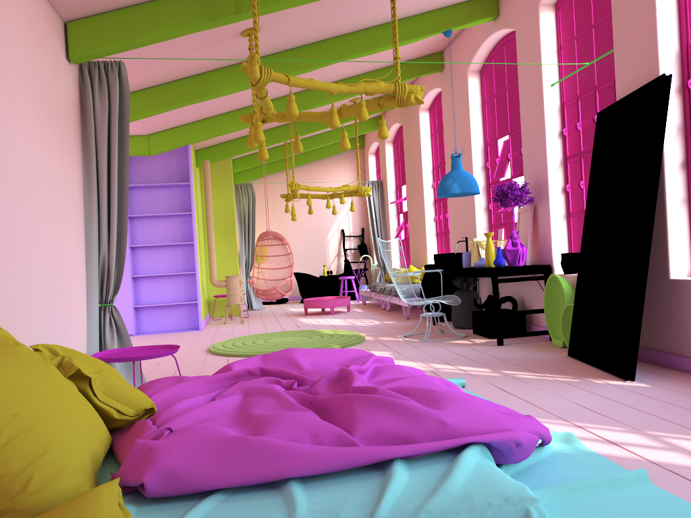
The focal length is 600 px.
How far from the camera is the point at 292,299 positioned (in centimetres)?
1513

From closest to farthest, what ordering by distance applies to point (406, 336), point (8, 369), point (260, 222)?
point (8, 369) → point (406, 336) → point (260, 222)

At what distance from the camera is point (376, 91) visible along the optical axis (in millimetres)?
5053

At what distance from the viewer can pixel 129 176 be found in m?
9.48

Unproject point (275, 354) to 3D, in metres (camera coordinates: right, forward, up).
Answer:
(-0.41, 3.51, -0.52)

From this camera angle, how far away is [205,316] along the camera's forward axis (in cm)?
1064

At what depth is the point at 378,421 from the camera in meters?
2.33

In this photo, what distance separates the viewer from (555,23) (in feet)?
21.0

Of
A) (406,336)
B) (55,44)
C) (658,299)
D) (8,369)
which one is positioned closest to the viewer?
(8,369)

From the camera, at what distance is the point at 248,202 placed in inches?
515

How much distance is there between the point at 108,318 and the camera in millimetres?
4836

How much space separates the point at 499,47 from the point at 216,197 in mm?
6117

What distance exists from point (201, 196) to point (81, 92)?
6.69 metres

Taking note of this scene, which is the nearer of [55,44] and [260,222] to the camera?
[55,44]

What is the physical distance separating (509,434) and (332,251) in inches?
510

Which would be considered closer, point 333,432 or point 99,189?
point 333,432

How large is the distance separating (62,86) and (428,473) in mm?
3871

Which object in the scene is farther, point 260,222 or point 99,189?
point 260,222

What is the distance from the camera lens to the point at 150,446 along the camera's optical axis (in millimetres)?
2063

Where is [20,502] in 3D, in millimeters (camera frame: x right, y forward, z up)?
(-976, 1798, -712)

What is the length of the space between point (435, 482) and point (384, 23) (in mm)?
6125

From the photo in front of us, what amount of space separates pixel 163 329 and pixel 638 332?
287 inches

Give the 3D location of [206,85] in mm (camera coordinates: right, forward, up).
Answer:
(-1550, 6690, 2012)
